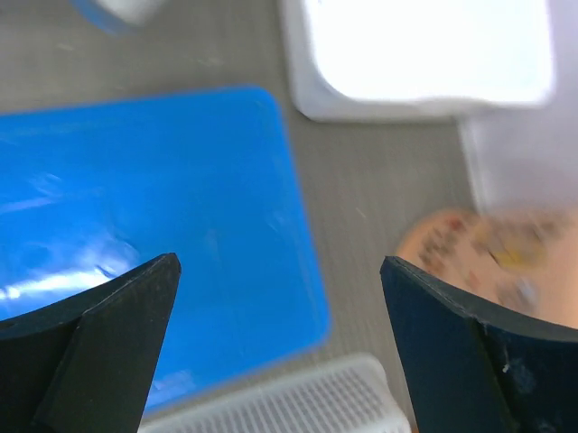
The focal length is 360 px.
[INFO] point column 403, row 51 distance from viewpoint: 52.5 cm
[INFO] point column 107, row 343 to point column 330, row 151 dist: 42.8 cm
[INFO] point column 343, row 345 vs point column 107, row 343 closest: point column 107, row 343
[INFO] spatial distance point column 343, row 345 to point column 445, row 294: 40.5 cm
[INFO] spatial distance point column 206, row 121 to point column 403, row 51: 37.0 cm
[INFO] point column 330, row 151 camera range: 48.5 cm
